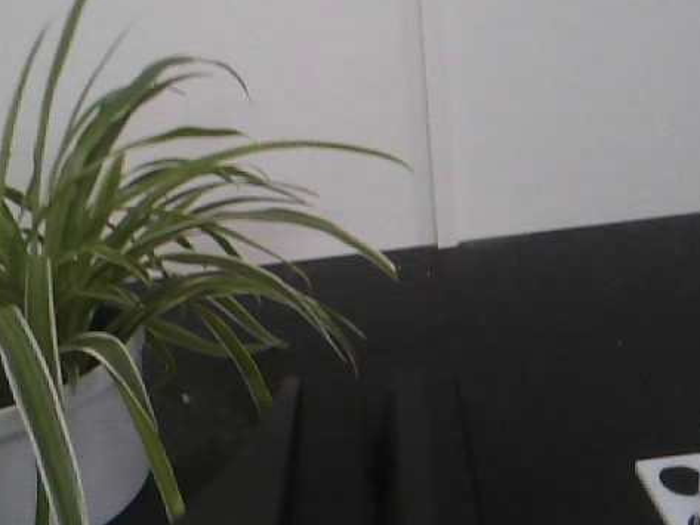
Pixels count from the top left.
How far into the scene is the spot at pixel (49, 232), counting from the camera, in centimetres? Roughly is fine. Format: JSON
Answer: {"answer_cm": 49}
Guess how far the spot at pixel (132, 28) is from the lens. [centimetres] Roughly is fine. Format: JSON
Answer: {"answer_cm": 78}
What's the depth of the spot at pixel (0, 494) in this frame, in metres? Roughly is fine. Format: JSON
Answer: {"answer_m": 0.47}
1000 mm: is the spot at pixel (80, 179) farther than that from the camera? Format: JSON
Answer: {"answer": false}
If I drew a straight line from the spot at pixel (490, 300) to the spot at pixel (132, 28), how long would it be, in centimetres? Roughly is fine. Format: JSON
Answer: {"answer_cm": 47}
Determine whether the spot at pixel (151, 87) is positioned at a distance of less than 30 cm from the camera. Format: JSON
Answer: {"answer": false}
